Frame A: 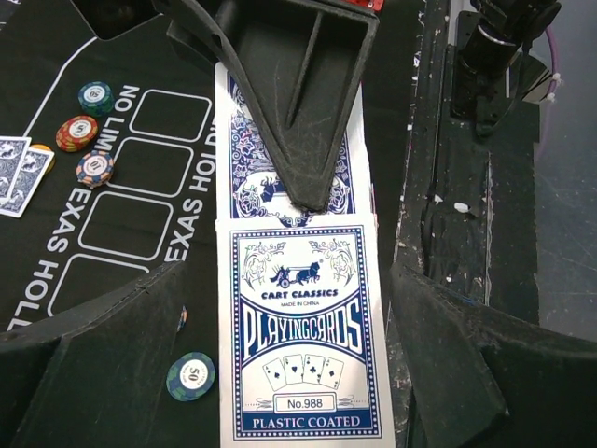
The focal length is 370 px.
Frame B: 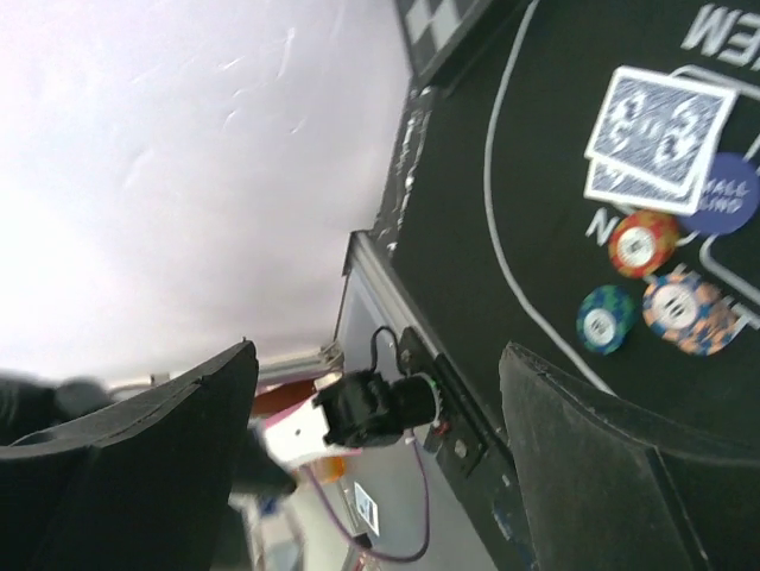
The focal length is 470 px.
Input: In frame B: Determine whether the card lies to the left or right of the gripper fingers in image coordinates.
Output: Right.
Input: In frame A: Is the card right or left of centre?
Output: Left.
